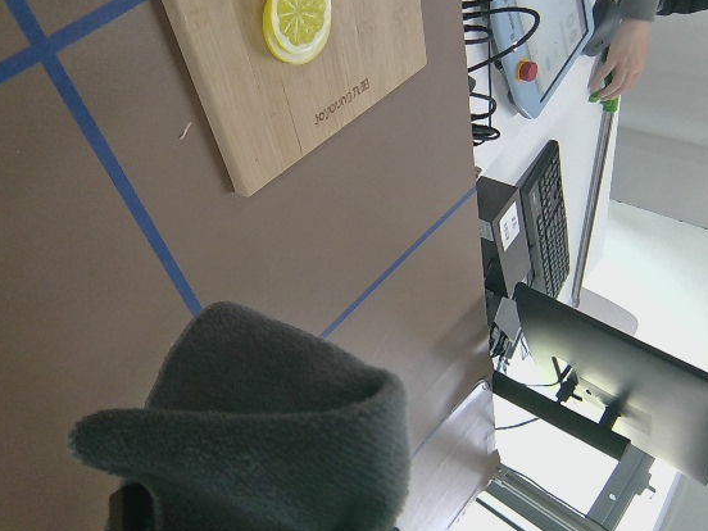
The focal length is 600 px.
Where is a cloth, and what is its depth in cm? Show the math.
Position in the image: (267, 440)
Opposite edges: (77, 424), (404, 424)
Apparent size = 404 - 77 = 327 px
Real size ≈ 7.9 cm
Distance = focal length * real size / apparent size = 600 * 7.9 / 327 = 14.5 cm
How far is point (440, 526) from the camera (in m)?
1.17
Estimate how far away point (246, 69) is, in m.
0.43
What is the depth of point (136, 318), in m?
0.46
